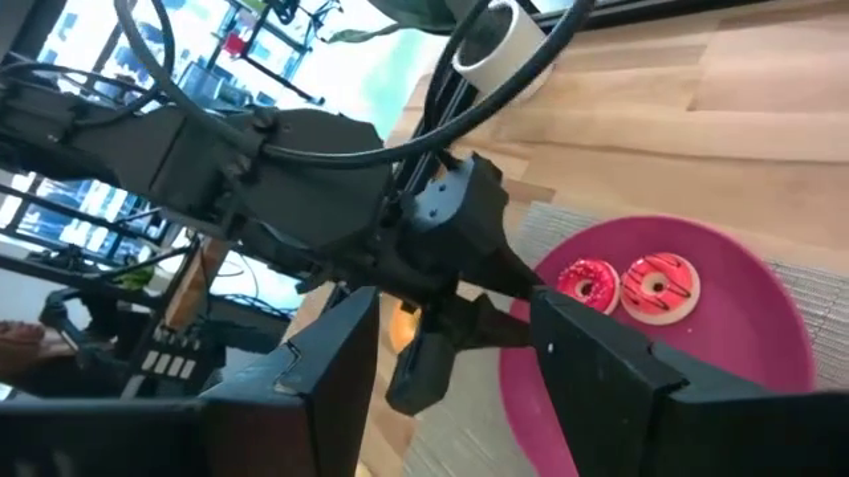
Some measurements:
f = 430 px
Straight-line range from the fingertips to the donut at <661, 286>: 226 millimetres.
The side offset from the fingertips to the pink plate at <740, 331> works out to 177 millimetres to the right.
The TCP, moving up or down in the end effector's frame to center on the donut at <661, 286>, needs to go 74 millimetres down.
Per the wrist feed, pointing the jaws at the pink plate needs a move down.
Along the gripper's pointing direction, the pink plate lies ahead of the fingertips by 121 millimetres.
